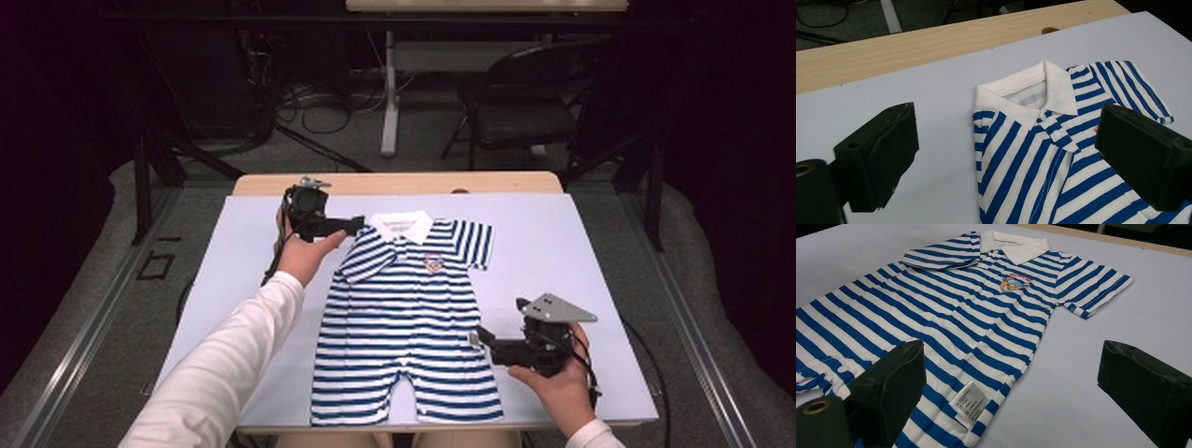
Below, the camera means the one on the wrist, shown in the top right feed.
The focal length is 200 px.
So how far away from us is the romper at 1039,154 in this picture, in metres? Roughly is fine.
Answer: 0.22
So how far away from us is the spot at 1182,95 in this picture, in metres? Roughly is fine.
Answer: 0.31
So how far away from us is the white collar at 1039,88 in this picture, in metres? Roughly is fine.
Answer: 0.27
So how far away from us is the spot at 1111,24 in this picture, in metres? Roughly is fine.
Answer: 0.38
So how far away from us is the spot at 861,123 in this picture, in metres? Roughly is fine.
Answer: 0.21
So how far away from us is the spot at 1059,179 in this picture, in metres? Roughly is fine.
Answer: 0.20
